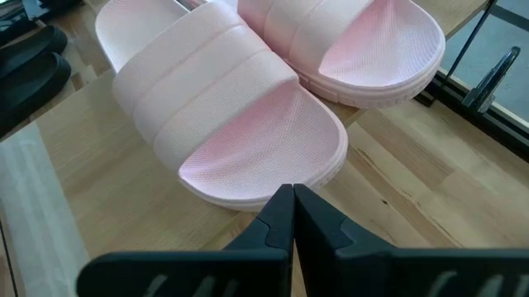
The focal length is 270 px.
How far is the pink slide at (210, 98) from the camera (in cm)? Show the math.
Physical size ≈ 9.1 cm
Edge pixels: (155, 152), (266, 45)
Size in pixels = √((266 - 155)² + (152 - 45)²) = 154 px
Depth = focal length × physical size / size in pixels = 270 × 9.1 / 154 = 16.0 cm
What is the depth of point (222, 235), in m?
0.171
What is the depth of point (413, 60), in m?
0.163
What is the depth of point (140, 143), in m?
0.206
